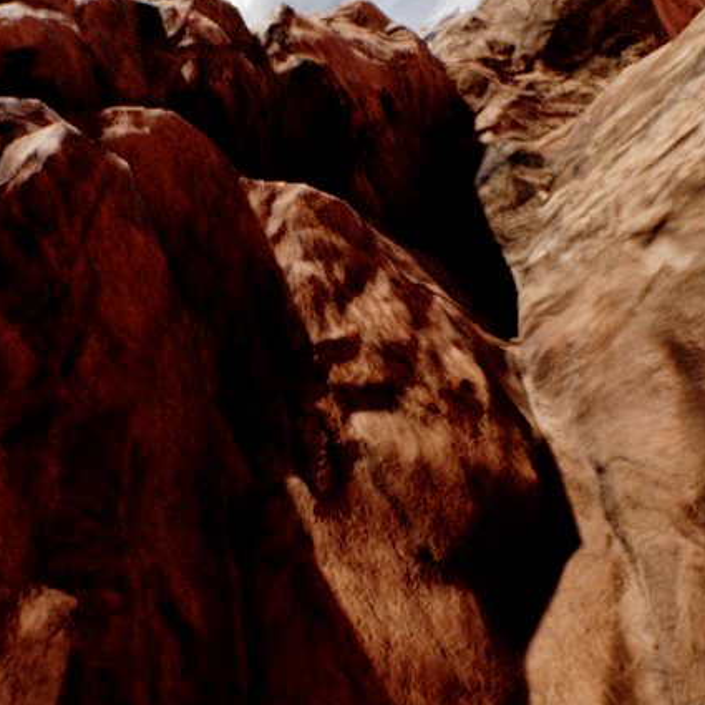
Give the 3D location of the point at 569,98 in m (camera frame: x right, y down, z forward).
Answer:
(6.47, -7.73, 17.07)

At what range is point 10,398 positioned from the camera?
4.62m

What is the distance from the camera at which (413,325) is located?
28.1 feet

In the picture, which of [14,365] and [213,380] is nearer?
[14,365]

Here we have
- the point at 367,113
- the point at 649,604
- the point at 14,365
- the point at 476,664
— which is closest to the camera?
the point at 14,365

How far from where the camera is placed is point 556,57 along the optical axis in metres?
18.4

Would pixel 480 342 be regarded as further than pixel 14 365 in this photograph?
Yes

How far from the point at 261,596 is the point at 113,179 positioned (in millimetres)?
5073

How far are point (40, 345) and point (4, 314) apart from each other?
458 millimetres

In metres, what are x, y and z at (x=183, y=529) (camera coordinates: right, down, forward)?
(-1.77, 1.84, 5.33)

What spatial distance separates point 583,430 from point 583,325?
6.07 ft

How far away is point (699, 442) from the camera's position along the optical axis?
613 centimetres

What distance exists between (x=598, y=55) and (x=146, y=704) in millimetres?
20484

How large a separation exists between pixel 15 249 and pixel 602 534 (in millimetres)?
7437

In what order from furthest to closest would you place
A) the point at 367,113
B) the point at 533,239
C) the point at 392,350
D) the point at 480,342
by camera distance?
the point at 367,113, the point at 533,239, the point at 480,342, the point at 392,350

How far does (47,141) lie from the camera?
18.6ft

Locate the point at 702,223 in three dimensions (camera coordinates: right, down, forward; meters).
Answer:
(4.73, -1.78, 7.94)

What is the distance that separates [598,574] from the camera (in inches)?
253

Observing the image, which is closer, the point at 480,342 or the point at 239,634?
the point at 239,634

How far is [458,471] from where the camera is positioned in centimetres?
684

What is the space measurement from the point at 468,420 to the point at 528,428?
1206 millimetres

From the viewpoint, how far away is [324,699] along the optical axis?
15.8 feet

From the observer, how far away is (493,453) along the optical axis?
715cm
